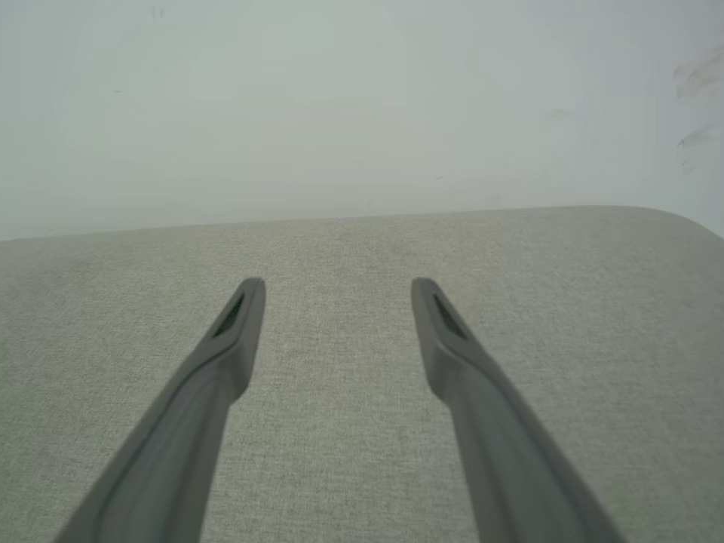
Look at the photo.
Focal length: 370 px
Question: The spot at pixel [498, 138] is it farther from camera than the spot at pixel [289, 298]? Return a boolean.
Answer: True

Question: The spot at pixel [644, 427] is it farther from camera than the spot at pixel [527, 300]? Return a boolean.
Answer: False

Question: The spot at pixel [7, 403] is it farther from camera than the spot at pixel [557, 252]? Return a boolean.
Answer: False

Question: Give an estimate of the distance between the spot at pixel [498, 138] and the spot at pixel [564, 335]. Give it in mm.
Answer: 375

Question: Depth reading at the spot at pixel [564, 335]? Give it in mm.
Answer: 273

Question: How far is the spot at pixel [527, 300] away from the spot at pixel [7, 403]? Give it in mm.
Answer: 403

